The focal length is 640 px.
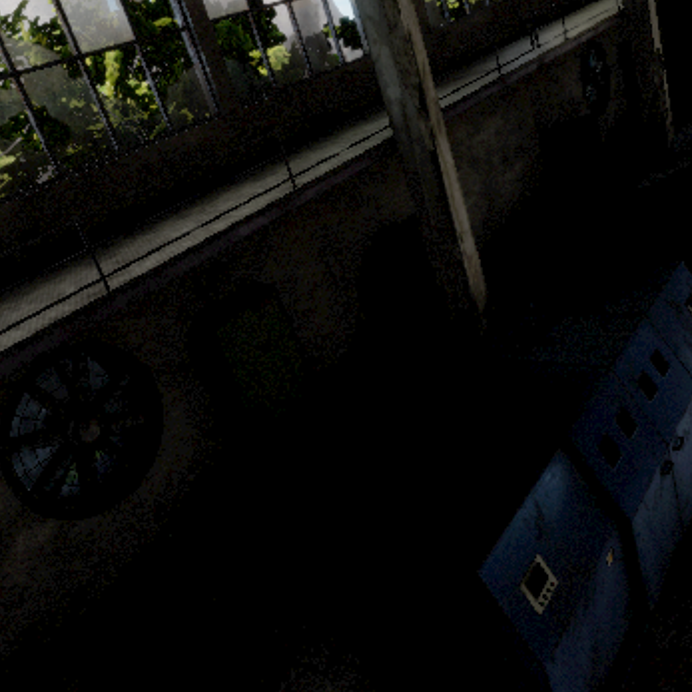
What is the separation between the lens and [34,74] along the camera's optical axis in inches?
613

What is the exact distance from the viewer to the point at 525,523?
5.08 meters

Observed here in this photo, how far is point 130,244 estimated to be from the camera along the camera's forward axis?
23.4 ft

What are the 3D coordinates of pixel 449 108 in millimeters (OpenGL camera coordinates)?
(1446, 3451, -9134)

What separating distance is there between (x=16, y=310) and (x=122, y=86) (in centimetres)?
1434

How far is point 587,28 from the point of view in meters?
12.6

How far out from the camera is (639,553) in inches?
228

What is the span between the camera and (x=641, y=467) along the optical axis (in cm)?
596

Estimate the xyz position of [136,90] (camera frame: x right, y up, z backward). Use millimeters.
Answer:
(-6671, 8145, -18990)

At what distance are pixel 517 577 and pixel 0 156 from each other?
12.6m

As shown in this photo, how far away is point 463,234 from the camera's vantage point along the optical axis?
8626 mm

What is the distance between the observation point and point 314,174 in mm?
7422

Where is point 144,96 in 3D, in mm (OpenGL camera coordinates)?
(-6416, 7951, -19021)

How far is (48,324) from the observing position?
4.98 m
